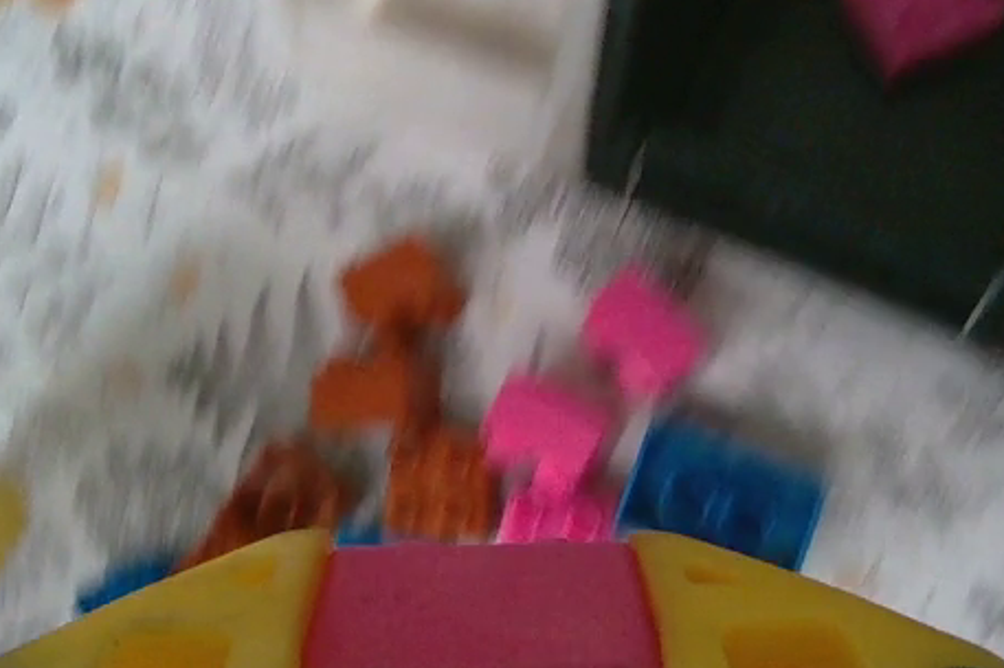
- State whether the pink brick near (541, 427) lies to the right or left of the blue lego near (697, 484) as seen in the image.
= left
- Is the pink brick near (541, 427) too wide for a 5.6 centimeters grip?
= no
- Please state how far the pink lego near (640, 330) has to travel left/right, up/down and forward/back, in directions relative to the camera, to get to the pink brick near (541, 427). [centimetres] Positive means left and down and forward.
= 2.6, 2.7, 0.4
- So the gripper opens to 1 centimeter. Is the pink lego near (640, 330) too wide for it?
= yes
